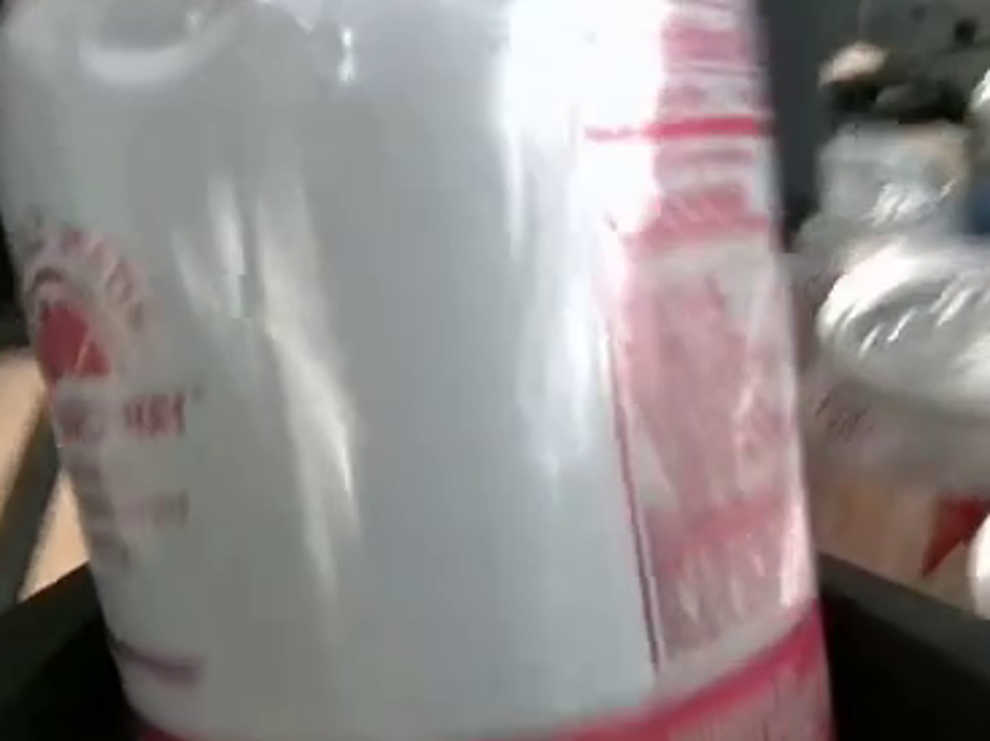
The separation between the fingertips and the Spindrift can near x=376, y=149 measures 66 mm.
